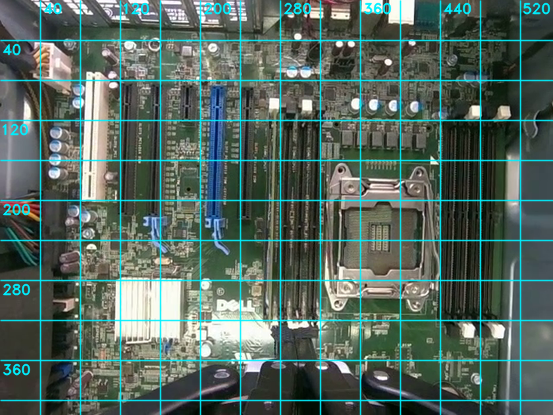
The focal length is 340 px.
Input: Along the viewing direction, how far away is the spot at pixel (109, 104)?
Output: It's about 0.239 meters away.
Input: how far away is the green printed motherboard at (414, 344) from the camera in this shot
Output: Roughly 0.244 meters.
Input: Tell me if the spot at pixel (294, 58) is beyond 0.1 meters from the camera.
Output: Yes.
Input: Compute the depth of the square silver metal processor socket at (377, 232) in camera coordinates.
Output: Roughly 0.241 meters.
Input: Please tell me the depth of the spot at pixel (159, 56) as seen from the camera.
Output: It's about 0.241 meters away.
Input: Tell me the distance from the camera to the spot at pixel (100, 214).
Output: The spot at pixel (100, 214) sits about 0.239 meters away.
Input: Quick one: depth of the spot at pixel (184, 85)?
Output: Roughly 0.230 meters.
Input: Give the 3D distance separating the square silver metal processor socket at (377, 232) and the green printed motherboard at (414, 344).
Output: I'd say 0.087 meters.
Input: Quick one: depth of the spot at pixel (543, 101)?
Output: The spot at pixel (543, 101) sits about 0.217 meters away.
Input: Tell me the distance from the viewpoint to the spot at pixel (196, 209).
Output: Somewhere near 0.241 meters.
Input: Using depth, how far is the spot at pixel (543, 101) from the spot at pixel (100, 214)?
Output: Somewhere around 0.306 meters.
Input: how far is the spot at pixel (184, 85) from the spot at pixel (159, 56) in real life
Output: Close to 0.034 meters.
